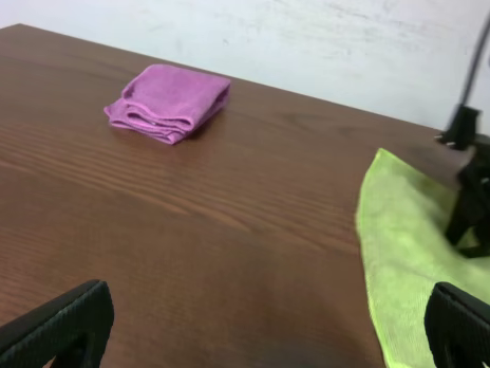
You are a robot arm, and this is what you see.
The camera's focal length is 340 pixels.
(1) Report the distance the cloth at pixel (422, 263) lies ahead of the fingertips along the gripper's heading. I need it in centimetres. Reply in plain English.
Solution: Only counting the approach direction, the cloth at pixel (422, 263) is forward of the fingertip plane by 18.4 cm.
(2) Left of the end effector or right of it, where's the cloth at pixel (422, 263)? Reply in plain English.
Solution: Measured against the claw, the cloth at pixel (422, 263) lies right.
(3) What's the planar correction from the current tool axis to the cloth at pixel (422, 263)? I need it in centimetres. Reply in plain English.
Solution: To center the cloth at pixel (422, 263) on the tool axis, the gripper moves 14.8 cm right and 14.2 cm down.
